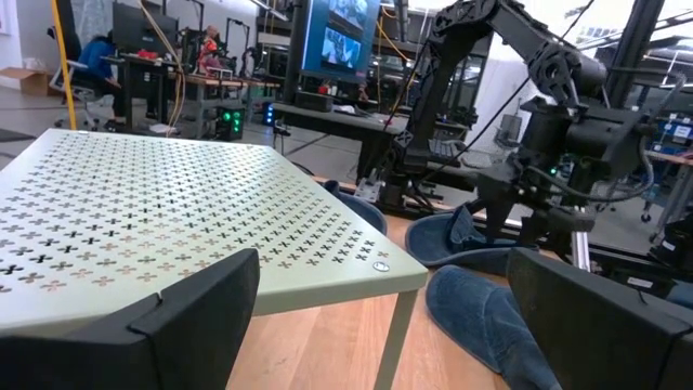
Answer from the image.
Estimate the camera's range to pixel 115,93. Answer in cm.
431.7 cm

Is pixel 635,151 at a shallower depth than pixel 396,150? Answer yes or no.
yes

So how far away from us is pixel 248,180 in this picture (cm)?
30.9 cm

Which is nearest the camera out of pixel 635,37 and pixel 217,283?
pixel 217,283

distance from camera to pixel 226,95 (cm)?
564.4 cm

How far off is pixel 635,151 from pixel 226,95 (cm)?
595.2 cm

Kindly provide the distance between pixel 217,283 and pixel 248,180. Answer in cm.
23.9 cm

